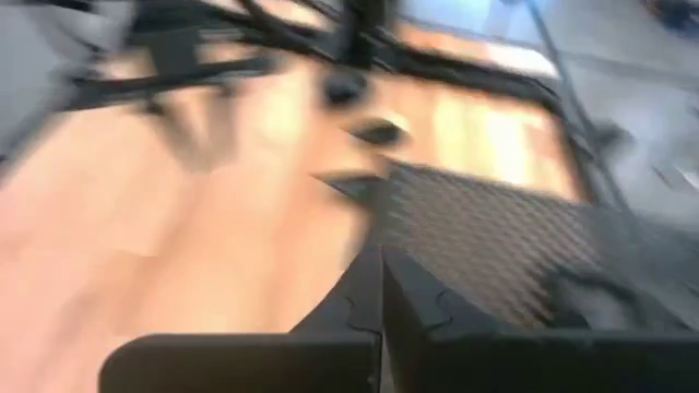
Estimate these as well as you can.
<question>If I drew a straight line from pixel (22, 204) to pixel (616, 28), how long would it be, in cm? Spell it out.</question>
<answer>Three hundred seventy-nine centimetres.</answer>
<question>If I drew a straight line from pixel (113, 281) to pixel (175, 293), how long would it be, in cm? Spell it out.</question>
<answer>Six centimetres.</answer>
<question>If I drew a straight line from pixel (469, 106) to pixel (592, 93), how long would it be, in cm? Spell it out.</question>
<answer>Two hundred twenty-three centimetres.</answer>
